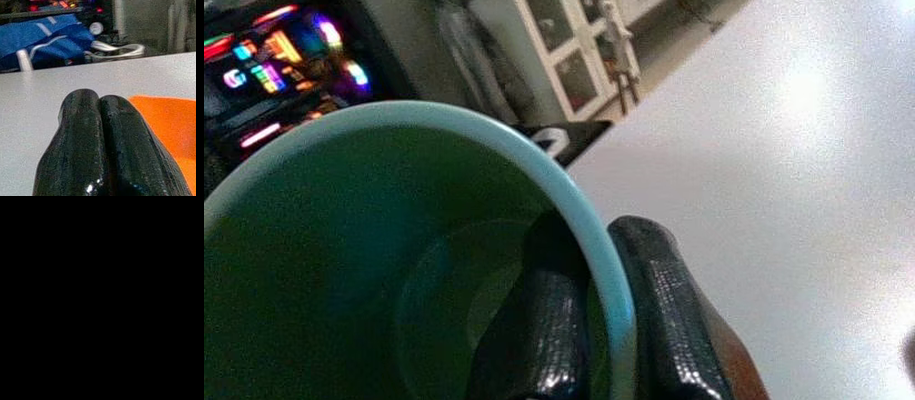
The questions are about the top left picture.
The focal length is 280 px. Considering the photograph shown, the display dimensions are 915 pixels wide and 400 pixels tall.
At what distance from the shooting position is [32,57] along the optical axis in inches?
29.54

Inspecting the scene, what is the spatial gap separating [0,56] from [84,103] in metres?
0.711

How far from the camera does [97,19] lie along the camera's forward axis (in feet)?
3.418

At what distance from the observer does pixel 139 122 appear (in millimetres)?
76

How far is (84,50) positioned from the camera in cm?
83.3

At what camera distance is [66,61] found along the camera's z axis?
800mm

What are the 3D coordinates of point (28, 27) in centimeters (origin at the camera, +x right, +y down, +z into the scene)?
(-19.0, -19.3, 76.0)

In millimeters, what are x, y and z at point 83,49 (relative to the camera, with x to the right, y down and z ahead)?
(-43, -143, 832)

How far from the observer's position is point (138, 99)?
34.1 cm

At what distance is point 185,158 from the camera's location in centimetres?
31.4

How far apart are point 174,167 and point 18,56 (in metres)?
0.713

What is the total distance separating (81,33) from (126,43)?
16.1cm

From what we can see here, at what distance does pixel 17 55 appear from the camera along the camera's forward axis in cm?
73.0

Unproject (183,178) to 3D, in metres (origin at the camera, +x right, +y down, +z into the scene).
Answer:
(0.019, 0.018, 0.067)

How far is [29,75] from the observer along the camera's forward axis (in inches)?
27.80
